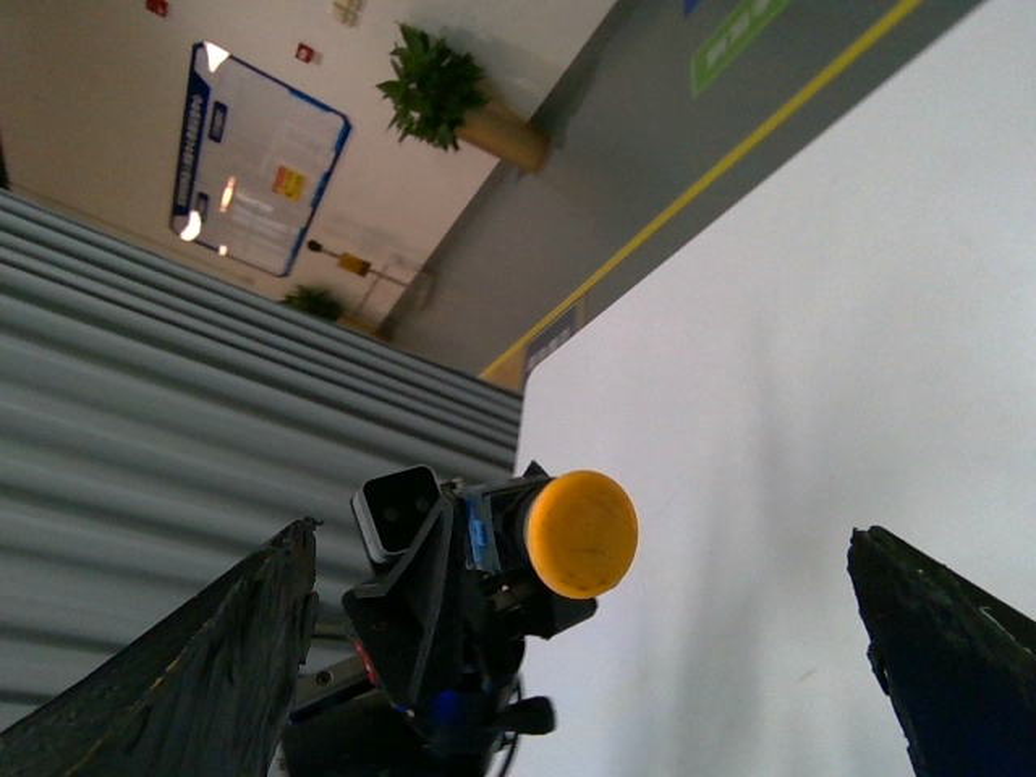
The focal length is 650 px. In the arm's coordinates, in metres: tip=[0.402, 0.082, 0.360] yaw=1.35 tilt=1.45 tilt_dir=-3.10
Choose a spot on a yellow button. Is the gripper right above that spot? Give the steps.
Yellow button: at (583, 531)
Where the gripper would land: right of the picture
Offset right in the picture ≈ -0.047 m
Offset up in the picture ≈ 0.037 m
Picture right, in the arm's axes = (cos(yaw), sin(yaw)) = (cos(1.35), sin(1.35)) = (0.219, 0.976)
Picture up, in the arm's axes = (-sin(yaw), cos(yaw)) = (-0.976, 0.219)
Move = offset right × picture right + offset up × picture up = -0.047 × (0.219, 0.976) + 0.037 × (-0.976, 0.219) = (-0.046, -0.038) m
Goal = tip + move = (0.402, 0.082) + (-0.046, -0.038) = (0.356, 0.044) m
Length of the move = √((-0.046)² + (-0.038)²) = 0.060 m
Lined up (within 0.02 m)? 0.060 ≥ 0.02, so no
